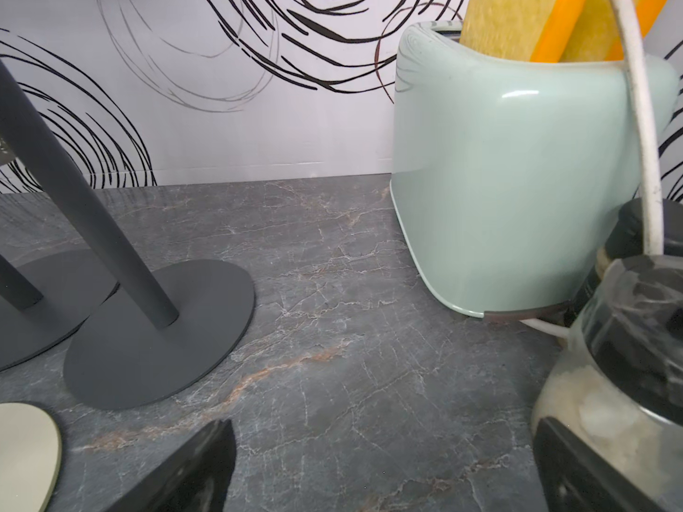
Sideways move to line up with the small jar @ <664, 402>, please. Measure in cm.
9.8 cm to the right
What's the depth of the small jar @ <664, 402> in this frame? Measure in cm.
around 10.9 cm
